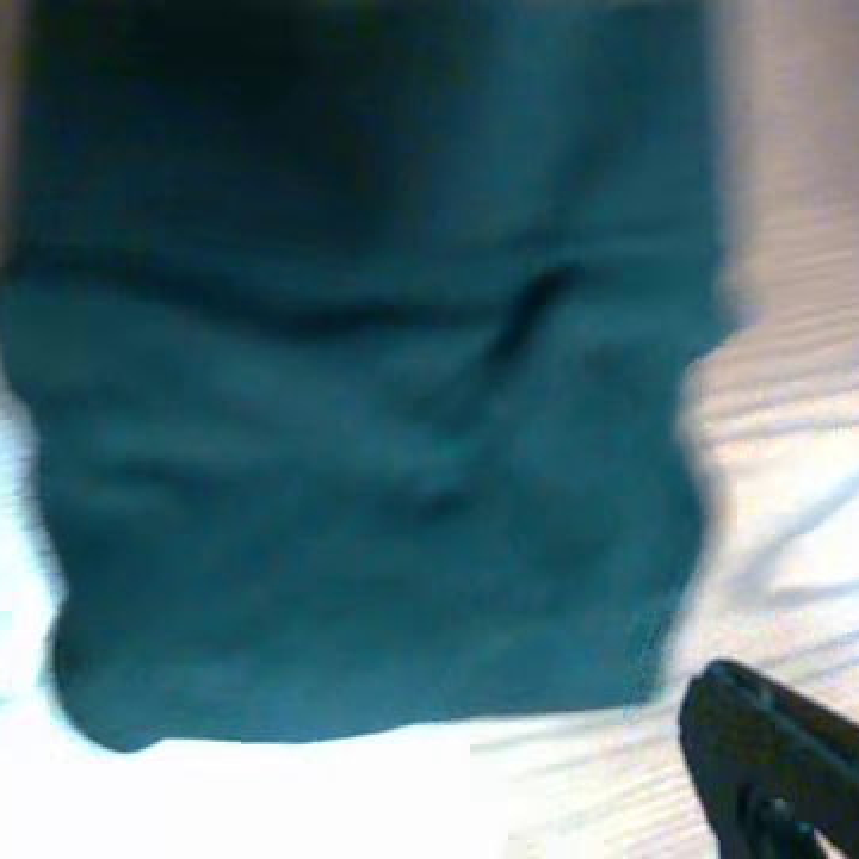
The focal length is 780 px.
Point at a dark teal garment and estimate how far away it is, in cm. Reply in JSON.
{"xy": [356, 318], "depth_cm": 22.8}
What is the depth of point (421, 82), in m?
0.220
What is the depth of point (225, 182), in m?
0.211
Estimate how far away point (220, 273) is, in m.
0.216
